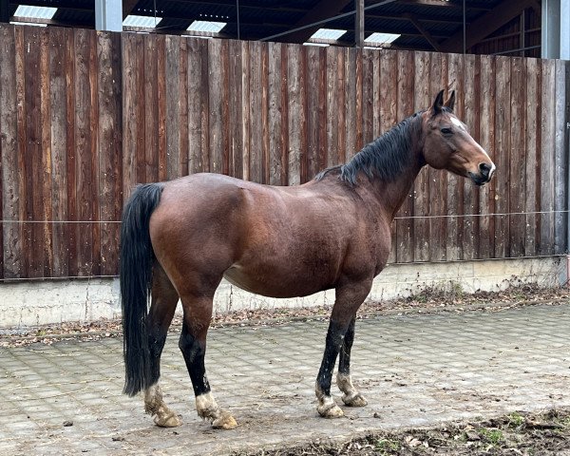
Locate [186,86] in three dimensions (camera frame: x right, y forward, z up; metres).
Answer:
(-1.10, 8.85, 1.58)

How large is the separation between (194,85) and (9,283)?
116 inches

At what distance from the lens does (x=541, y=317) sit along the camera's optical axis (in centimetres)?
923

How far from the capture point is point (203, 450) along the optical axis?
447 cm

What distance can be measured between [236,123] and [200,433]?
16.2 feet

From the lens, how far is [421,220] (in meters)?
10.1

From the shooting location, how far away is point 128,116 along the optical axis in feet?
28.0

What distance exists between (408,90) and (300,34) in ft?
20.5

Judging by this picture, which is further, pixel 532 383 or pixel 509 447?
pixel 532 383

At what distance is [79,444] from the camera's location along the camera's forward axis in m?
4.60

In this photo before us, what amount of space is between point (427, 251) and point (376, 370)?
3.83 m

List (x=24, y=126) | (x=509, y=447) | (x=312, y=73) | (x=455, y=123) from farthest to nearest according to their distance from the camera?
(x=312, y=73) > (x=24, y=126) > (x=455, y=123) > (x=509, y=447)

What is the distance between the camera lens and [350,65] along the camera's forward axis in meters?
9.73

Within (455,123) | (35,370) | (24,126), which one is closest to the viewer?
(455,123)

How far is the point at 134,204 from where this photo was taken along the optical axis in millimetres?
4879

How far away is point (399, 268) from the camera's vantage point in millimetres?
9984

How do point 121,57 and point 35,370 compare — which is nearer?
point 35,370

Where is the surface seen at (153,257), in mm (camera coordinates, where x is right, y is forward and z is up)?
(-820, 4934, -186)

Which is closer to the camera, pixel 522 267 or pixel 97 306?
pixel 97 306

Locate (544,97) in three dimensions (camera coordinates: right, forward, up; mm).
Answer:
(3583, 10922, 1801)

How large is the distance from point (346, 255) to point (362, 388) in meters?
1.25

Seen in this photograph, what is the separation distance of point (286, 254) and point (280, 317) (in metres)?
3.99

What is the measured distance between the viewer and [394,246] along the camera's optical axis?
32.7 ft
